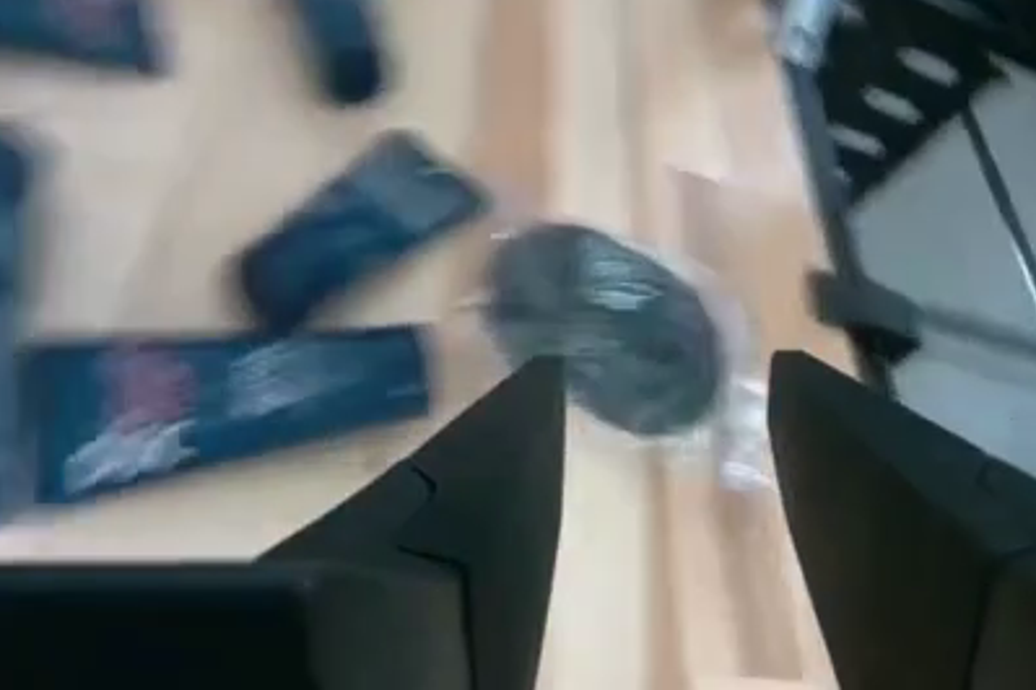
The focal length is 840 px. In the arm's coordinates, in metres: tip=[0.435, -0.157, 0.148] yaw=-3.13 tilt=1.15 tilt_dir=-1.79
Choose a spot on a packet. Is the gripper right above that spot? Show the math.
Packet: pixel (601, 320)
Where the gripper would land: (374, 676)
Offset right in the image ≈ 0.057 m
Offset up in the image ≈ 0.121 m
Image right, in the arm's axes = (cos(yaw), sin(yaw)) = (cos(-3.13), sin(-3.13)) = (-1.000, -0.012)
Image up, in the arm's axes = (-sin(yaw), cos(yaw)) = (0.012, -1.000)
Move = offset right × image right + offset up × image up = 0.057 × (-1.000, -0.012) + 0.121 × (0.012, -1.000) = (-0.056, -0.122) m
Target = tip + move = (0.435, -0.157) + (-0.056, -0.122) = (0.379, -0.279) m
Distance to move = √((-0.056)² + (-0.122)²) = 0.134 m
Lined up (within 0.02 m)? 0.134 ≥ 0.02, so no
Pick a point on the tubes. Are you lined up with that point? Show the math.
Tubes: pixel (222, 403)
Where the gripper would land: (374, 676)
Offset right in the image ≈ -0.055 m
Offset up in the image ≈ 0.054 m
Image right, in the arm's axes = (cos(yaw), sin(yaw)) = (cos(-3.13), sin(-3.13)) = (-1.000, -0.012)
Image up, in the arm's axes = (-sin(yaw), cos(yaw)) = (0.012, -1.000)
Move = offset right × image right + offset up × image up = -0.055 × (-1.000, -0.012) + 0.054 × (0.012, -1.000) = (0.056, -0.053) m
Target = tip + move = (0.435, -0.157) + (0.056, -0.053) = (0.491, -0.210) m
Distance to move = √(0.056² + (-0.053)²) = 0.077 m
Lined up (within 0.02 m)? 0.077 ≥ 0.02, so no
